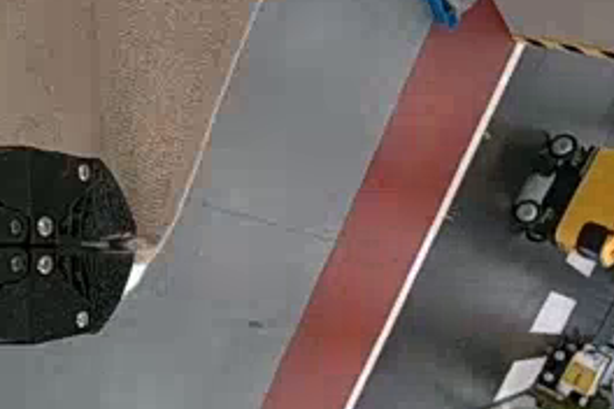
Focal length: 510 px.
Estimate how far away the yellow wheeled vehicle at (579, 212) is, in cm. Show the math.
Actual span ≈ 73.9 cm
Opposite edges: (566, 249), (604, 148)
Span in the image = √((604 − 566)² + (249 − 148)²) = 108 px
Distance = focal length × actual span ÷ span in the image = 510 × 73.9 ÷ 108 = 349.0 cm
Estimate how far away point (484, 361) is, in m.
4.992
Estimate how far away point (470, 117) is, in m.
2.691
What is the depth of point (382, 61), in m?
1.964
